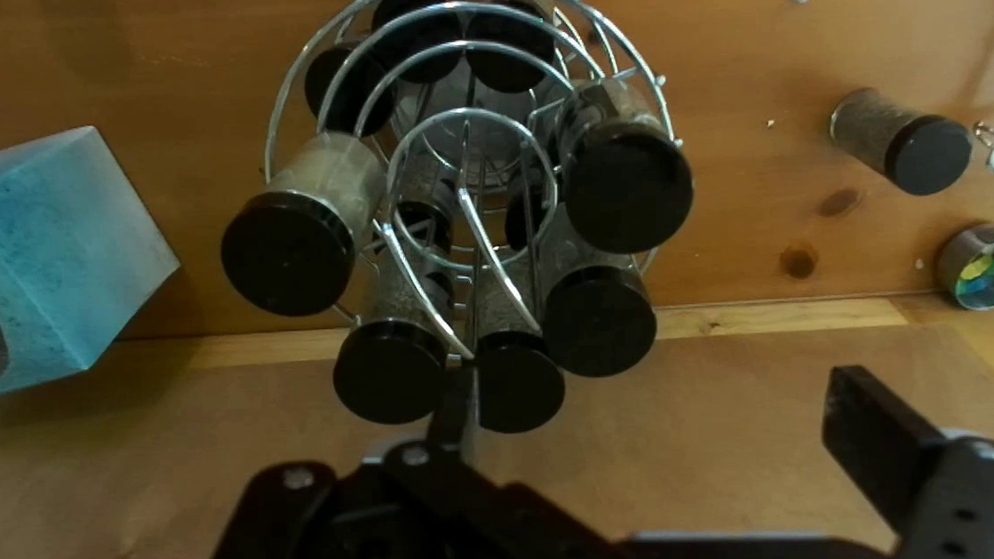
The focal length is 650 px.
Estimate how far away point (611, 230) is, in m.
0.225
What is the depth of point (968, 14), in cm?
40.7
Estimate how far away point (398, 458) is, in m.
0.112
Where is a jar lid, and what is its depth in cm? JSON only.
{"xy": [285, 243], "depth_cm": 22.1}
